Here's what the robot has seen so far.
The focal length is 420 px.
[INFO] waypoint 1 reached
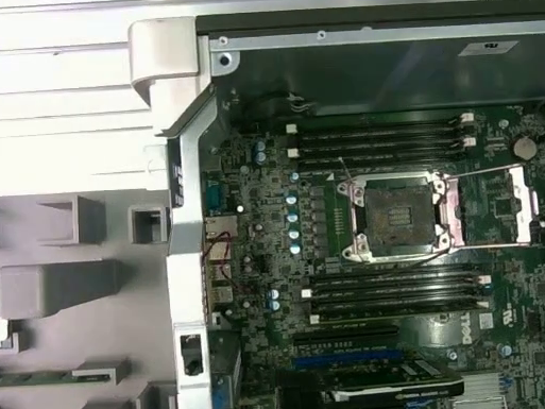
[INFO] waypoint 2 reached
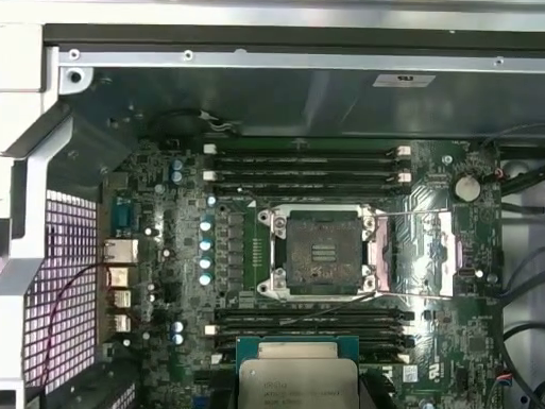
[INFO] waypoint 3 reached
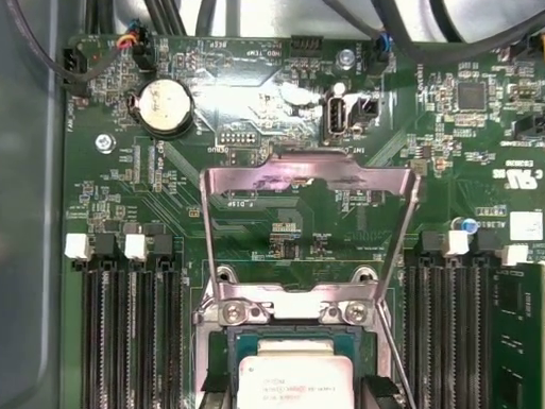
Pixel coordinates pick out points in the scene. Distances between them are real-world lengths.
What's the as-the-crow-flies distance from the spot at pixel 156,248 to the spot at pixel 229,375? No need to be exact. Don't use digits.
five centimetres
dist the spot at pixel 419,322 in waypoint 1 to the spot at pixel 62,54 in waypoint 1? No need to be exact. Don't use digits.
forty centimetres
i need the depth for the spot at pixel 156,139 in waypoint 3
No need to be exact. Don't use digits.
seventeen centimetres
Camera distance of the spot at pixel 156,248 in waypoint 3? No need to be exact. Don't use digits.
fifteen centimetres
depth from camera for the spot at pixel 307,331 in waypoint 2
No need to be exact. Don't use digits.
thirty-two centimetres
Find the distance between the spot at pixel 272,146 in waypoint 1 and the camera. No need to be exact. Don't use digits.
thirty-six centimetres
